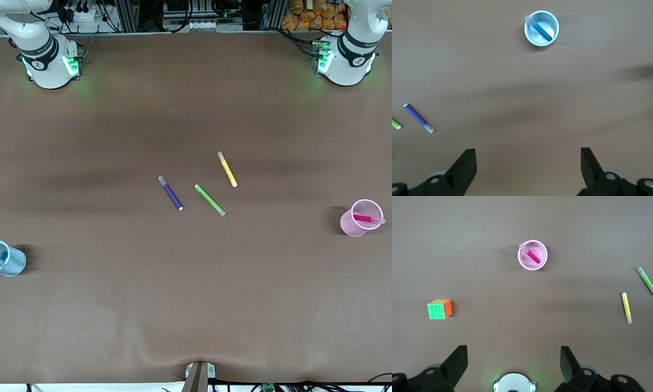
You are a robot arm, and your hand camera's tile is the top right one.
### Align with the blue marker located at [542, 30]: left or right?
right

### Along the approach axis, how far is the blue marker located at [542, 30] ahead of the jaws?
34.8 centimetres

